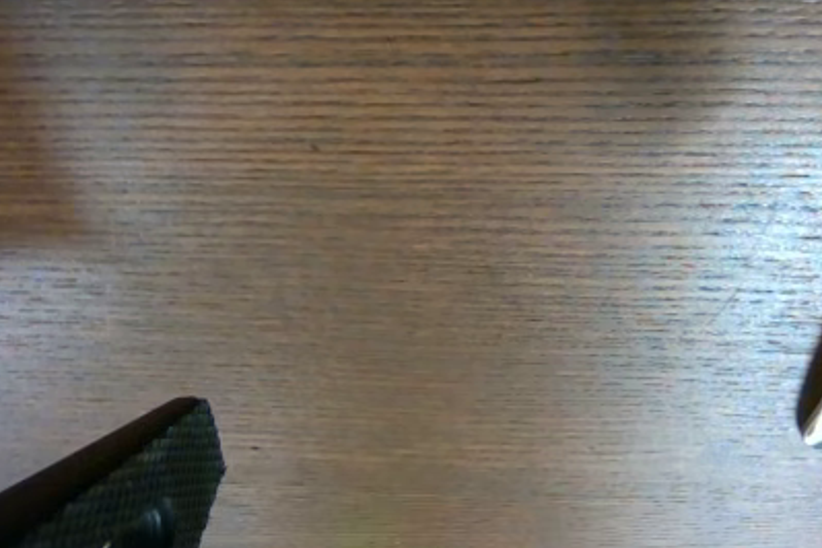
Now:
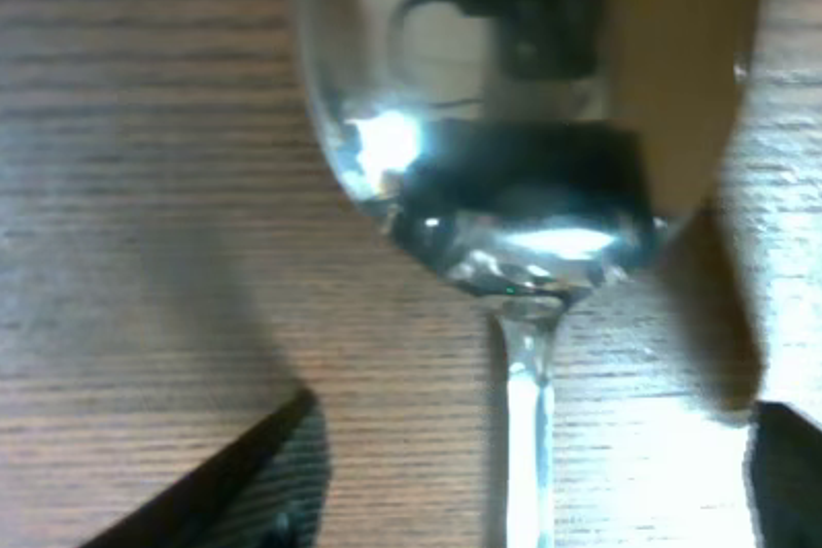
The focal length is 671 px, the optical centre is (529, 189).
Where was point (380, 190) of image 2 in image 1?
out of view
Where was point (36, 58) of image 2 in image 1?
out of view
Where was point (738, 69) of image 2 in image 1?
out of view
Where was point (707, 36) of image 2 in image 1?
out of view
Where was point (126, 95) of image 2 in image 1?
out of view
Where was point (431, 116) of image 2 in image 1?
out of view
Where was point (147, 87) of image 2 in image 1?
out of view
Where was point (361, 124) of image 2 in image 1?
out of view
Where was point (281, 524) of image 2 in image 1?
on the gripper
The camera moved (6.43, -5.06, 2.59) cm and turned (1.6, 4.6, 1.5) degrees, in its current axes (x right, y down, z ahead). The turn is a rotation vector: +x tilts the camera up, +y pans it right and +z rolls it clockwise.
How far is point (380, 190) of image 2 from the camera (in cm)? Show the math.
Same point in image 1: out of view, so can't triangulate
Depth by eye ≈ 6.6 cm
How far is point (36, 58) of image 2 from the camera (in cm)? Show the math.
Same point in image 1: out of view, so can't triangulate
Depth by eye ≈ 6.9 cm
